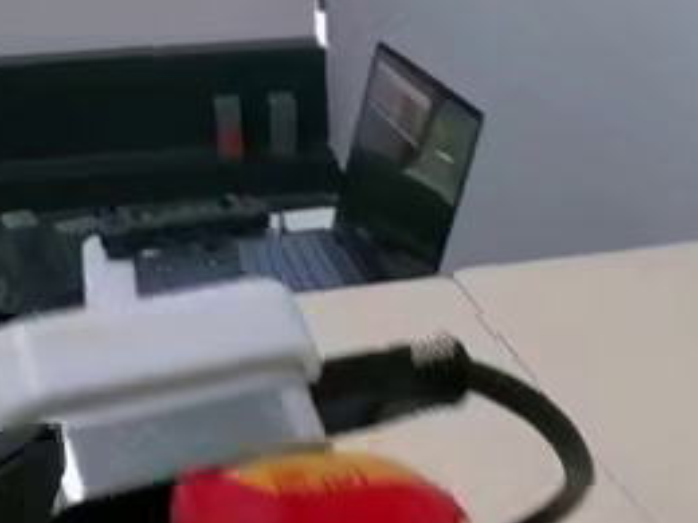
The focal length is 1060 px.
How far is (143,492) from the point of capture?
126mm

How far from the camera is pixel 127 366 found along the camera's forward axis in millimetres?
133

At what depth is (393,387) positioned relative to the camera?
6.01 inches

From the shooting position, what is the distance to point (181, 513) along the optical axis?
0.333 ft

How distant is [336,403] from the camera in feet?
0.484

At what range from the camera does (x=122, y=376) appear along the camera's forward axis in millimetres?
132

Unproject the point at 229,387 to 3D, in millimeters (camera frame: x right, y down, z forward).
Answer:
(-15, 16, 135)

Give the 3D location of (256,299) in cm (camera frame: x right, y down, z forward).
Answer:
(-1.2, 0.5, 14.0)

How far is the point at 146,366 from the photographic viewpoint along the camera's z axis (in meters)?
0.134

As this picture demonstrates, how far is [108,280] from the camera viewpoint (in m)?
0.955

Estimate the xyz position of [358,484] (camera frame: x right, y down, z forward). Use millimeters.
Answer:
(1, 22, 102)

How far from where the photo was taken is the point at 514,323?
2.228 feet
